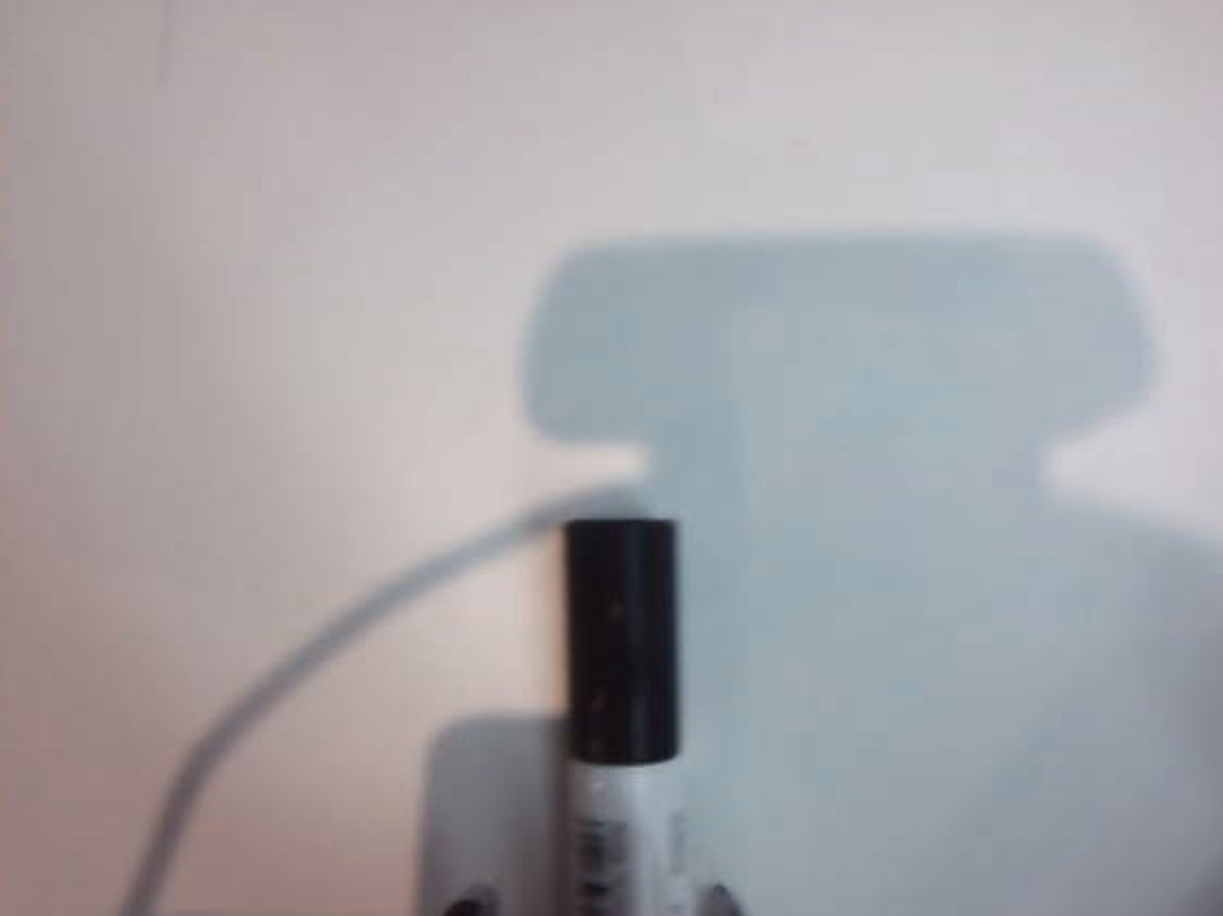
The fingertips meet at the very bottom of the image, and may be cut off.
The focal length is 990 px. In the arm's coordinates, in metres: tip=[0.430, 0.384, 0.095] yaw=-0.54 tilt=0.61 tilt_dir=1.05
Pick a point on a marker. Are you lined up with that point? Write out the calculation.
Marker: pixel (619, 721)
Spot straight below the gripper: (626, 829)
Error right in the image ≈ -0.001 m
Error up in the image ≈ 0.013 m
Image right, in the arm's axes = (cos(yaw), sin(yaw)) = (cos(-0.54), sin(-0.54)) = (0.858, -0.514)
Image up, in the arm's axes = (-sin(yaw), cos(yaw)) = (0.514, 0.858)
Move = error right × image right + error up × image up = -0.001 × (0.858, -0.514) + 0.013 × (0.514, 0.858) = (0.006, 0.012) m
Target = tip + move = (0.430, 0.384) + (0.006, 0.012) = (0.436, 0.396) m
Distance to move = √(0.006² + 0.012²) = 0.013 m
Lined up (within 0.02 m)? 0.013 < 0.02, so yes
